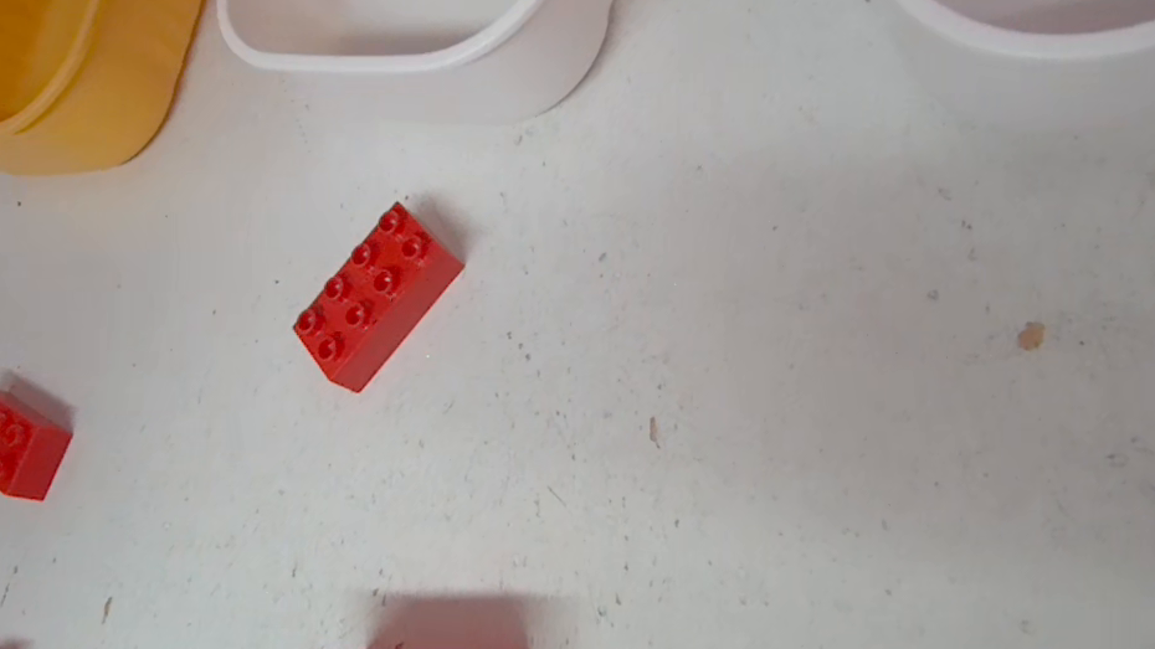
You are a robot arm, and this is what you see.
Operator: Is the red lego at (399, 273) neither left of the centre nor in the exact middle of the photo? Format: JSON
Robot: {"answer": "no"}
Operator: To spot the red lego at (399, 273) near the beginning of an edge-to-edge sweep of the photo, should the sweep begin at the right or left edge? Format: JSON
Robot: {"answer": "left"}
